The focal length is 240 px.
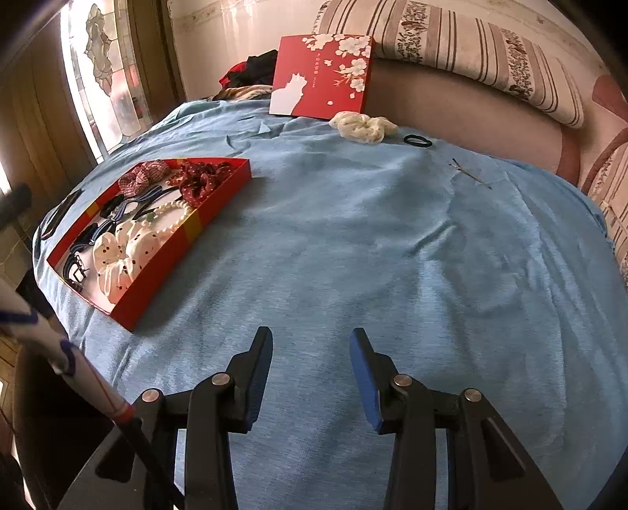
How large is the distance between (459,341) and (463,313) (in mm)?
27

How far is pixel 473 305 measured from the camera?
0.577 ft

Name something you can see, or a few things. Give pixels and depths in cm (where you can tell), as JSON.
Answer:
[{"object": "striped cushion", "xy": [451, 42]}, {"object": "tray", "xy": [165, 270], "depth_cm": 19.5}, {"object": "thin hairpin", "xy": [468, 173], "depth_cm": 31.6}, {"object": "white dotted scrunchie", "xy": [121, 251], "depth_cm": 18.9}, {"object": "pearl bracelet", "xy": [172, 214]}, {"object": "checked red scrunchie", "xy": [143, 176], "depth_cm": 29.5}]

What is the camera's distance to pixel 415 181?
28.4cm

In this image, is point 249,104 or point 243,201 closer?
point 243,201

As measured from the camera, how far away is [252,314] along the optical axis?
17.8cm

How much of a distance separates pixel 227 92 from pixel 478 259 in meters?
0.87

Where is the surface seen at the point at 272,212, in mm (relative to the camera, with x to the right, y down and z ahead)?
(-42, -65, 258)

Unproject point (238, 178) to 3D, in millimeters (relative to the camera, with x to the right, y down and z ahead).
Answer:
(-91, -117, 281)

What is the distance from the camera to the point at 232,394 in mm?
70

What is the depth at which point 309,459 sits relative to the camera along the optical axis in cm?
11.3

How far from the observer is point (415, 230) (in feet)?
0.77

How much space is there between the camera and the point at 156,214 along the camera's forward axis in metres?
0.26

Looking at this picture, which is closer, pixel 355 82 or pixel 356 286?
pixel 356 286

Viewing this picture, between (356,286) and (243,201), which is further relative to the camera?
(243,201)

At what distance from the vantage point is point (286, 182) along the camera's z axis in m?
0.29

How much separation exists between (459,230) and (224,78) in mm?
1102

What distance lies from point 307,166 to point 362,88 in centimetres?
28.3
